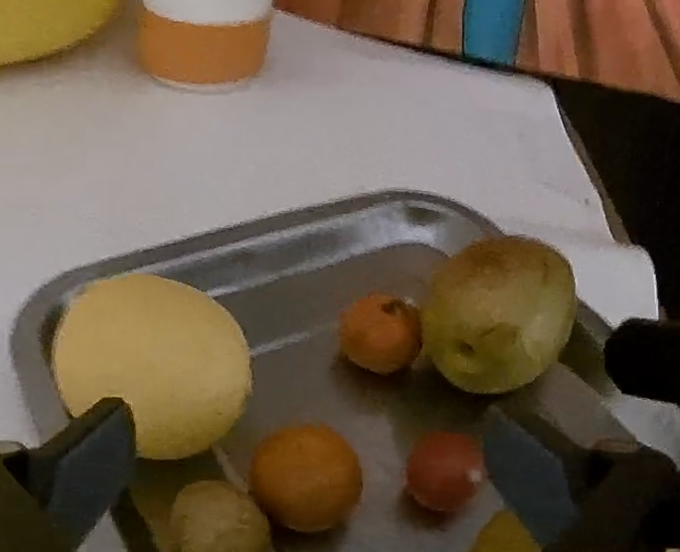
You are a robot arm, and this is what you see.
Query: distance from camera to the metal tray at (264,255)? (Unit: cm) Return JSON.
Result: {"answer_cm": 29}
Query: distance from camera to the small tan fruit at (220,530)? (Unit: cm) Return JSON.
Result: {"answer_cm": 18}
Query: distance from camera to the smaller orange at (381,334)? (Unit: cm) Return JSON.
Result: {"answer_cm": 25}
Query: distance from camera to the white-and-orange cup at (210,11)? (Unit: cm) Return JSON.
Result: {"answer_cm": 38}
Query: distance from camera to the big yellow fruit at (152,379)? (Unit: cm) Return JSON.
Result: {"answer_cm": 19}
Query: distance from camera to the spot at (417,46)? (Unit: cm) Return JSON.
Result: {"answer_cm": 78}
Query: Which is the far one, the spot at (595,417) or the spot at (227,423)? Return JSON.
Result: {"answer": "spot at (595,417)"}
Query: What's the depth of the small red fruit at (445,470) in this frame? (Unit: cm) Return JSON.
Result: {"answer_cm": 21}
